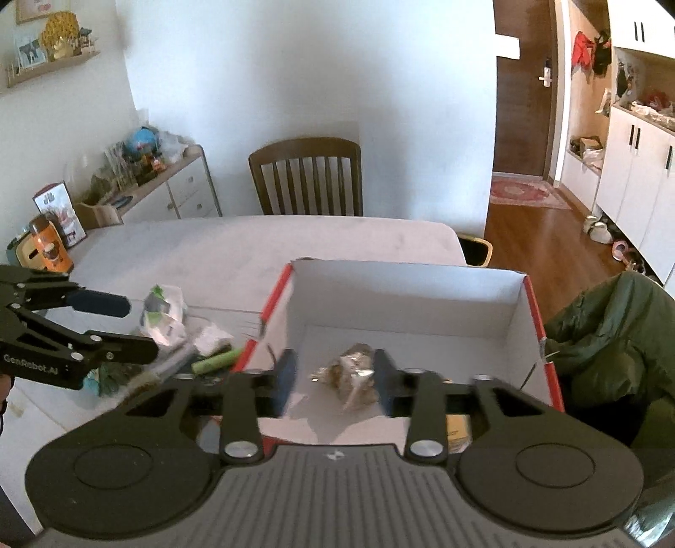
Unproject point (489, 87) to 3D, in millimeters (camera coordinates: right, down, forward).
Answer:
(504, -656, 809)

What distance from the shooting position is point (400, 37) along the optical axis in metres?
0.763

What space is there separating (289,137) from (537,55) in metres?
2.105

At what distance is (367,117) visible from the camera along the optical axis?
988 mm

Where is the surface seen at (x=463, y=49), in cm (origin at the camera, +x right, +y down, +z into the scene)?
(40.3, -75.4, 74.6)

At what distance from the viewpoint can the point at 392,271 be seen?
0.331 m

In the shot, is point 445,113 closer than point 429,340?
No

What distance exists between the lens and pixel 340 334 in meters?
0.387

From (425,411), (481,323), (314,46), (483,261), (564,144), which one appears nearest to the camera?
(425,411)

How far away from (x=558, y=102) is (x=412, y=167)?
1853 millimetres

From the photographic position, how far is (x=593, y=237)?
1587 millimetres

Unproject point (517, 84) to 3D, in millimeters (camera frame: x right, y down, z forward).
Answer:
(1372, -1525, 1758)

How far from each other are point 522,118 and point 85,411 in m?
2.858

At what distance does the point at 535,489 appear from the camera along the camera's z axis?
0.132ft

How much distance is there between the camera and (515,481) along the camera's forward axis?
1.70 inches

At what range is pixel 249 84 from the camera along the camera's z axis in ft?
3.107

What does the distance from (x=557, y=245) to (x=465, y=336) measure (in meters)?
1.738

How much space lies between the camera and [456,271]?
312 millimetres

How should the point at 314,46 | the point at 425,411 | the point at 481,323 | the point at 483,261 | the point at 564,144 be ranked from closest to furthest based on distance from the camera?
the point at 425,411 → the point at 481,323 → the point at 314,46 → the point at 483,261 → the point at 564,144

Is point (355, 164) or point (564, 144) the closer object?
point (355, 164)

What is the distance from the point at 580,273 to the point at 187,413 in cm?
192.1

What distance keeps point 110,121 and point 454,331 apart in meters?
1.363

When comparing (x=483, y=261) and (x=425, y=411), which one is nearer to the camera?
(x=425, y=411)
